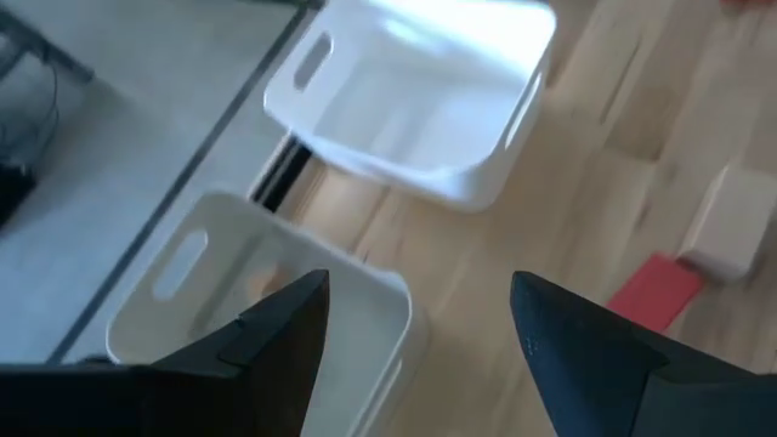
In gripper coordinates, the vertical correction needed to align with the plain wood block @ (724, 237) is 2.8 centimeters down.
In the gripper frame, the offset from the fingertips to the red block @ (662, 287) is 15.2 centimeters to the right, 6.1 centimeters down and 11.1 centimeters forward.
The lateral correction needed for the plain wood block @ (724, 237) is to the right.
